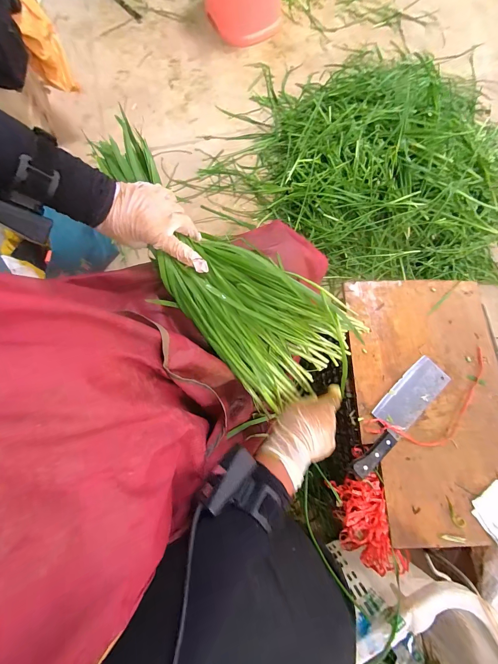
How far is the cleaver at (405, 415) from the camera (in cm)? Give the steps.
Edge pixels: (439, 367), (352, 470)
True size ≈ 26.1 cm
Size in pixels = √((439 - 352)² + (470 - 367)²) = 135 px
Focal length ≈ 280 px
Distance = focal length × true size / size in pixels = 280 × 26.1 / 135 = 54.1 cm
